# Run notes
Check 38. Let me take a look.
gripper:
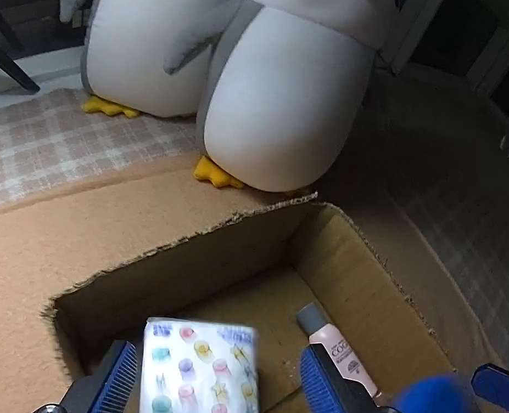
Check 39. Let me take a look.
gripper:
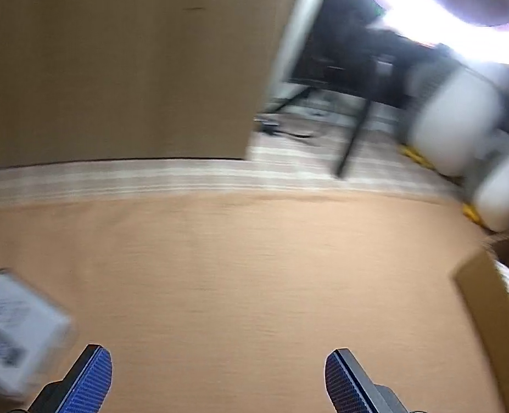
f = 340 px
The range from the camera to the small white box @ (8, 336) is 13.6 cm.
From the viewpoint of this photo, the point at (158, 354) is 18.1 cm away.
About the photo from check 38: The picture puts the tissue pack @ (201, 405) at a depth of 12.1 cm.
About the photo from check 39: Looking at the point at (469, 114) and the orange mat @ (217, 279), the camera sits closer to the orange mat @ (217, 279).
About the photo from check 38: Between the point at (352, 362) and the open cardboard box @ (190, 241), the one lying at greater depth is the point at (352, 362).
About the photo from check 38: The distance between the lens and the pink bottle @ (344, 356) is 17.9 cm.
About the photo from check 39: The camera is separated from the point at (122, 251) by 22.1 cm.
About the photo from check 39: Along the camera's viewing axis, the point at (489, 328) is 28.7 cm out.
